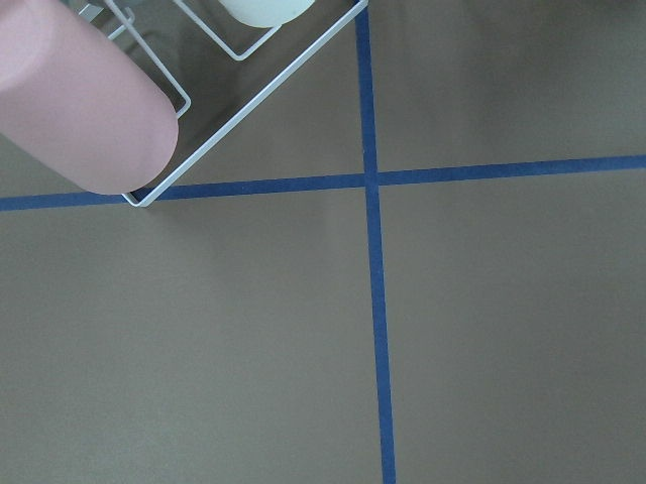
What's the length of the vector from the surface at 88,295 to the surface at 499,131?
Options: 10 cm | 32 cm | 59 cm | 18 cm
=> 32 cm
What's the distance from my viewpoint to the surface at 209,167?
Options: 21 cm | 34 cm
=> 34 cm
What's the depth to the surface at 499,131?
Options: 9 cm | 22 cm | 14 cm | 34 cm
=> 34 cm
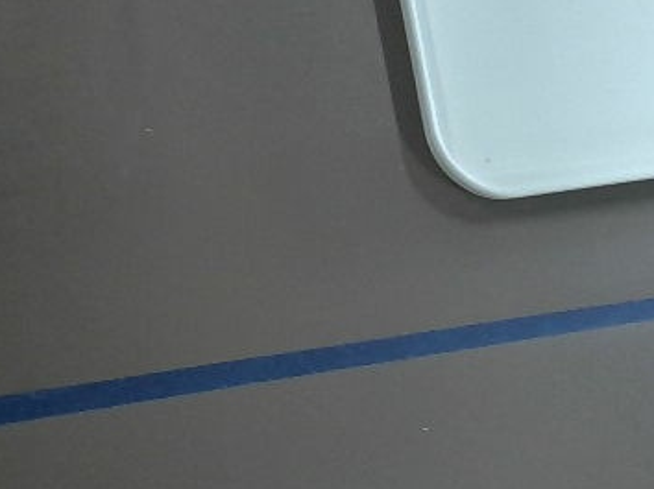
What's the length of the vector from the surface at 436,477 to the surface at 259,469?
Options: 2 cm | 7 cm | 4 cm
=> 7 cm
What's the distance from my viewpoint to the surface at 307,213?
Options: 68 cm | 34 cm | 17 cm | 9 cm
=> 34 cm
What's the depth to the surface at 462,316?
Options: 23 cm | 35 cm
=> 35 cm
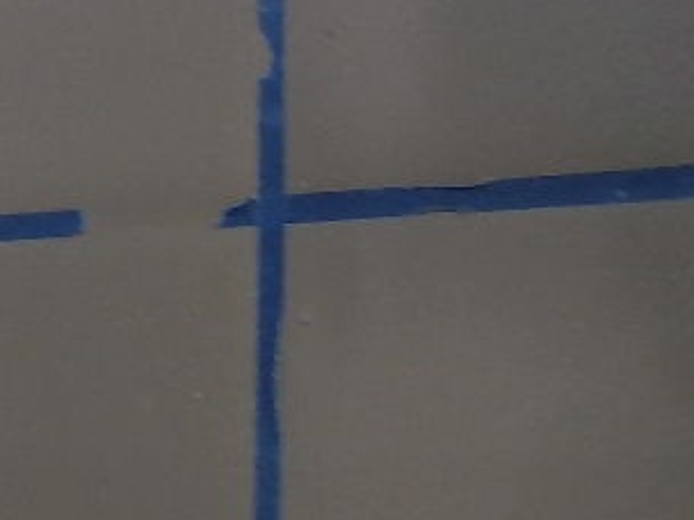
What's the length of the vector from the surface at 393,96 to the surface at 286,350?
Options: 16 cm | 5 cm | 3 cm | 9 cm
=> 9 cm
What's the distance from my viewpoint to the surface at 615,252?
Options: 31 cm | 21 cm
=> 31 cm
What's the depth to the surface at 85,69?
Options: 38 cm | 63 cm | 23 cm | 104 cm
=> 38 cm
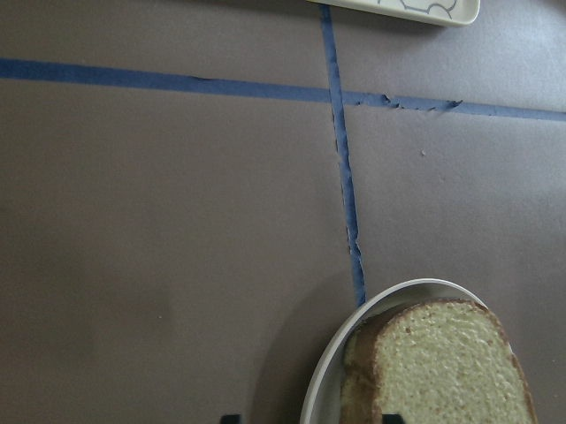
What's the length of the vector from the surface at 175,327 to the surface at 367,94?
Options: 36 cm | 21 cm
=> 21 cm
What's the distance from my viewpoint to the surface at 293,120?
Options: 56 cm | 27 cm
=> 27 cm
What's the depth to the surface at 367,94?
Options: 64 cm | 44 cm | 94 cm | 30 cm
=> 30 cm
